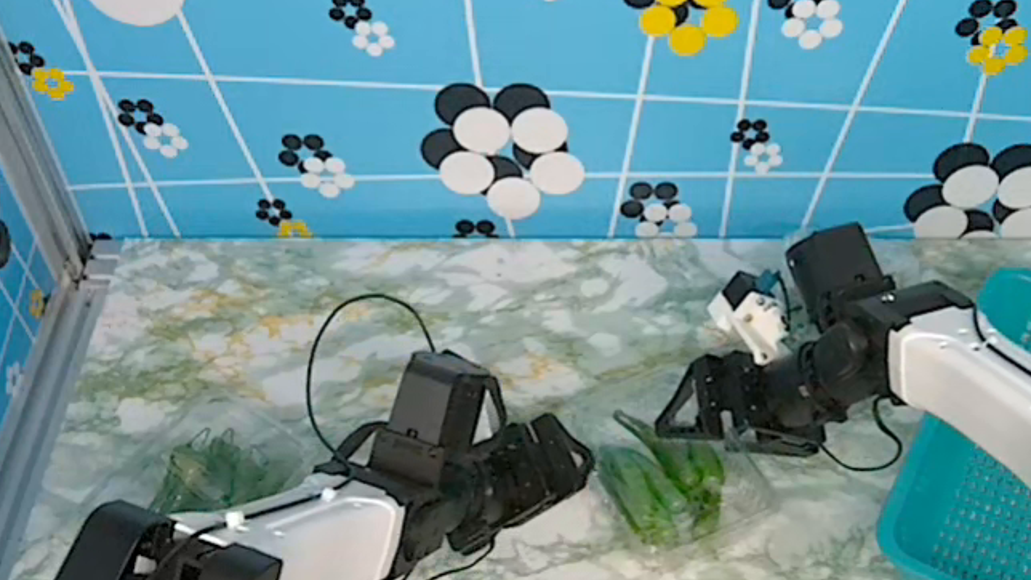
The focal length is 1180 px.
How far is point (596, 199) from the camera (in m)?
1.228
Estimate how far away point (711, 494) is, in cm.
100.8
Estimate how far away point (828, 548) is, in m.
1.007
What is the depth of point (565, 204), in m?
1.222
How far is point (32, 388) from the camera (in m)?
1.178
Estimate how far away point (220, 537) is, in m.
0.556
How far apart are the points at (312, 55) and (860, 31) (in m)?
0.505
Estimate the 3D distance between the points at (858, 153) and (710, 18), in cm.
22.5
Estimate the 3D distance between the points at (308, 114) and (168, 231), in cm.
23.0
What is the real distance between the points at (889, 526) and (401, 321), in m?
0.518
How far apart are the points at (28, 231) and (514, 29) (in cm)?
54.2
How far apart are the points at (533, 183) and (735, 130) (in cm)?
21.1
